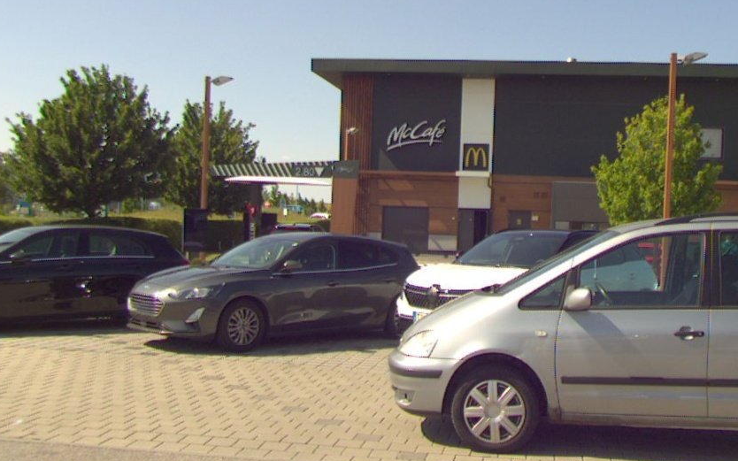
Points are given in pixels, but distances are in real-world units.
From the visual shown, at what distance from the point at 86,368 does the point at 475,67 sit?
3481 cm

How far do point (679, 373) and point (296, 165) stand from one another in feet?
62.7

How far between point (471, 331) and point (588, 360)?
844mm

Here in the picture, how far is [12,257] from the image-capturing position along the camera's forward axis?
11.9 meters

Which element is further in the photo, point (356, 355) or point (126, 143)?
point (126, 143)

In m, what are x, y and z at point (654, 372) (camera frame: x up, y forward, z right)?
(-0.95, 5.99, 1.99)

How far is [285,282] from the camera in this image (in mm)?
11191

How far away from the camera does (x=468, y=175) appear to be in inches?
1729

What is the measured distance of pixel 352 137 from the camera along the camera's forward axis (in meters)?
45.0

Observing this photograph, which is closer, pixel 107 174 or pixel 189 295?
pixel 189 295

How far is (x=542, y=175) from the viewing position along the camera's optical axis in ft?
142

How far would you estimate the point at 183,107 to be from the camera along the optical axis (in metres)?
39.7

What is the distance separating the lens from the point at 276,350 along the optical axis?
1084 cm

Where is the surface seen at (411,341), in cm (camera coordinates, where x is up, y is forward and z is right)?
(-81, 659, 33)

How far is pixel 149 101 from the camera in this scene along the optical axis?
30.7 meters

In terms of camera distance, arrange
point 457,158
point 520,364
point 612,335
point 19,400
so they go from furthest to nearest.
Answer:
point 457,158 → point 19,400 → point 520,364 → point 612,335

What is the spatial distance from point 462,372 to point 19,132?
89.9ft

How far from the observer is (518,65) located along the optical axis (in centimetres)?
4159

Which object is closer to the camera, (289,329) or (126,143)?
(289,329)

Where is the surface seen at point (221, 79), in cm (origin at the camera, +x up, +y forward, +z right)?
(449, 2750, -449)

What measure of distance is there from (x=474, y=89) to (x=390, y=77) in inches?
171

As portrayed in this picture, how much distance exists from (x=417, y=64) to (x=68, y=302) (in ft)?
105

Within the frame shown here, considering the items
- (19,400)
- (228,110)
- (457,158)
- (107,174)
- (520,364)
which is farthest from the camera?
(457,158)
